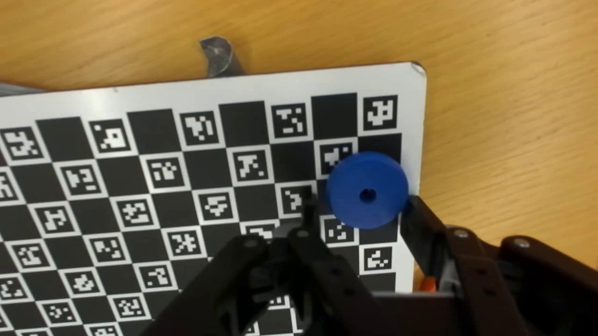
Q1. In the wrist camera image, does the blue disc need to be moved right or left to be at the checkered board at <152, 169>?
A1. left

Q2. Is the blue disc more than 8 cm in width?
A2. no

